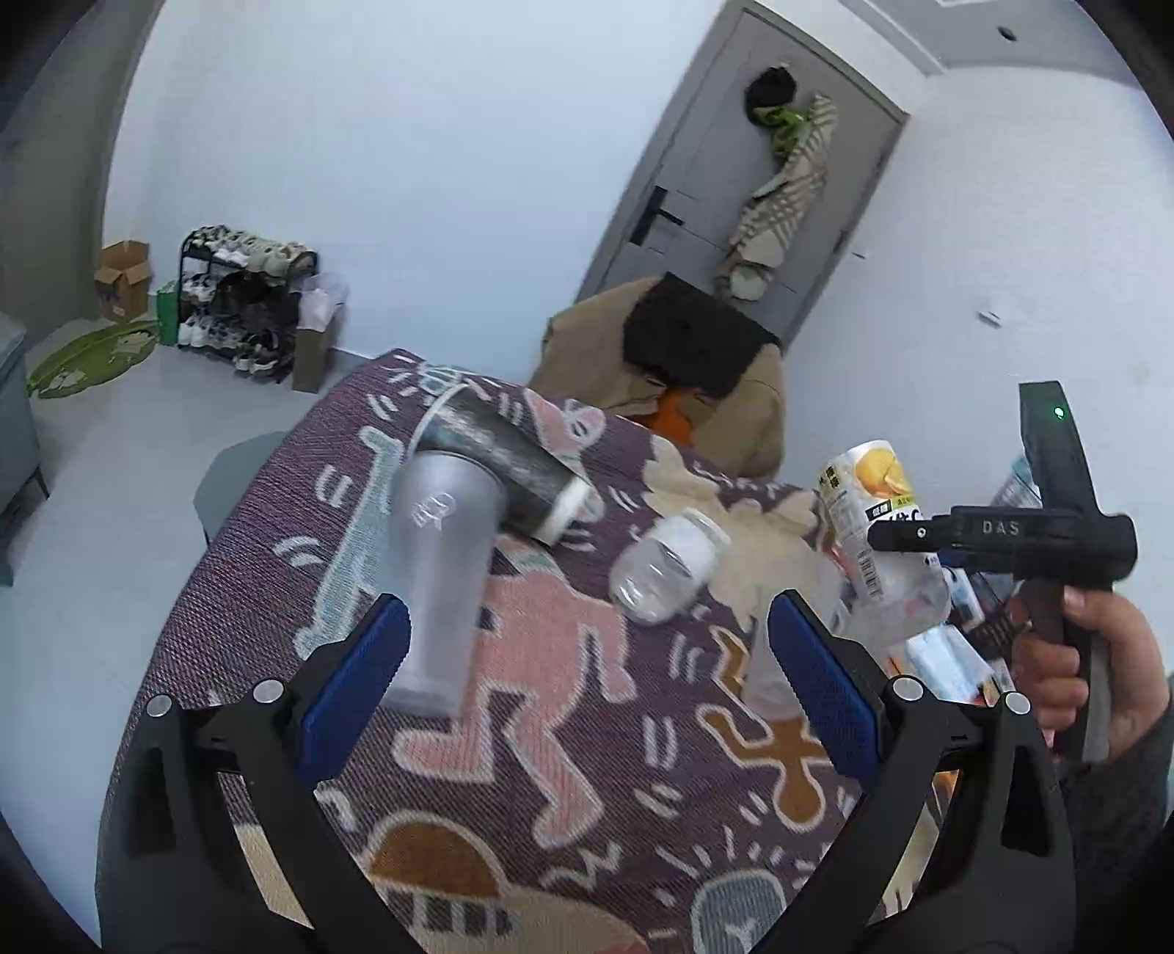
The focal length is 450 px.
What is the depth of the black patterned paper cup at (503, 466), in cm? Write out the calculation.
True span ≈ 14.1 cm
Opposite edges: (427, 411), (574, 518)
Span in the image = sqrt((574 - 427)^2 + (518 - 411)^2) = 182 px
Distance = focal length * true span / span in the image = 450 * 14.1 / 182 = 34.9 cm
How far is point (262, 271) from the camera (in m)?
1.21
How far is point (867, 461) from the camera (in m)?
0.25
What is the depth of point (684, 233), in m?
1.49
